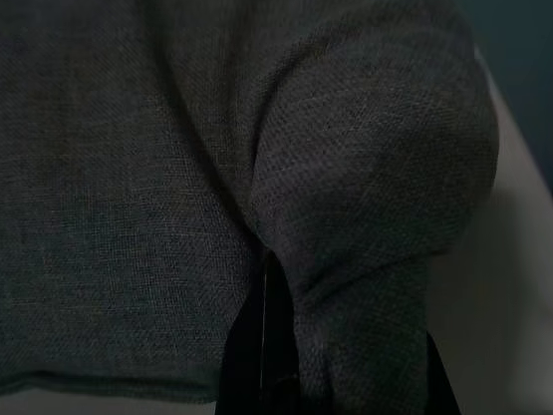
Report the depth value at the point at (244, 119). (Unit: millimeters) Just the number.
97

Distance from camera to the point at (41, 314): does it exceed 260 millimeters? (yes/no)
No

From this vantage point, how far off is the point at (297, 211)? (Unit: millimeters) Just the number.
71

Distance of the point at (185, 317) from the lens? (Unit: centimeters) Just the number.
10.3

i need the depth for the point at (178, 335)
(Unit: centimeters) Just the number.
10.4

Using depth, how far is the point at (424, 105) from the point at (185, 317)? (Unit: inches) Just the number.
3.0

